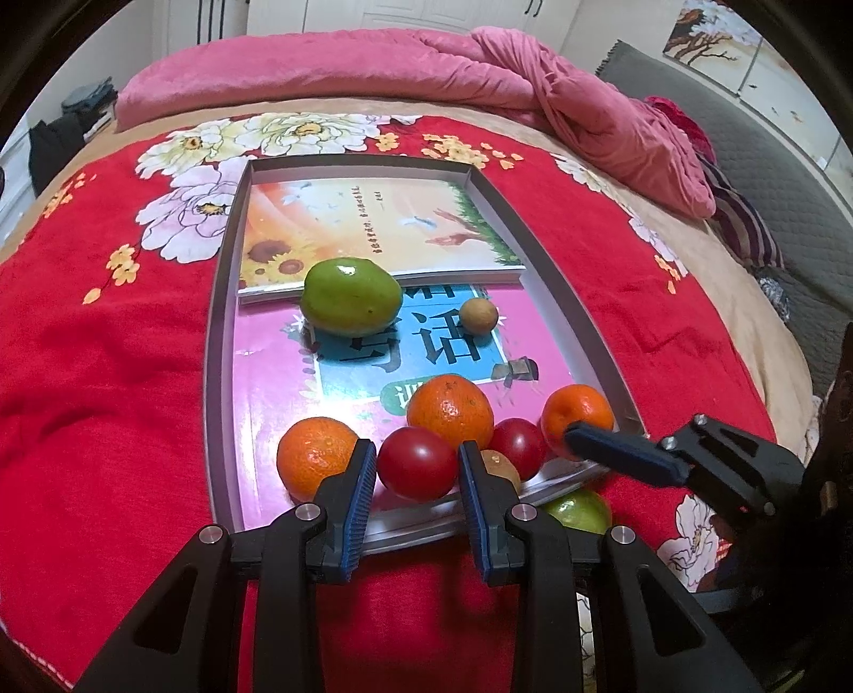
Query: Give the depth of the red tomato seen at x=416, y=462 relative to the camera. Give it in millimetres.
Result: approximately 112 millimetres
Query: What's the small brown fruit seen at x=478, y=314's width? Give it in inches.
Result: approximately 0.9 inches
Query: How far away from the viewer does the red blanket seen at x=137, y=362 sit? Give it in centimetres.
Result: approximately 14.2 centimetres
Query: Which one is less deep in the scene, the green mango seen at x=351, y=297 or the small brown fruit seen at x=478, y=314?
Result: the green mango
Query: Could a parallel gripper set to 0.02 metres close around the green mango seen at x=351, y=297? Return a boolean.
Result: false
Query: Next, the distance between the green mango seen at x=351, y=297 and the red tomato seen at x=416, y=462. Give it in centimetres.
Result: approximately 8.7 centimetres
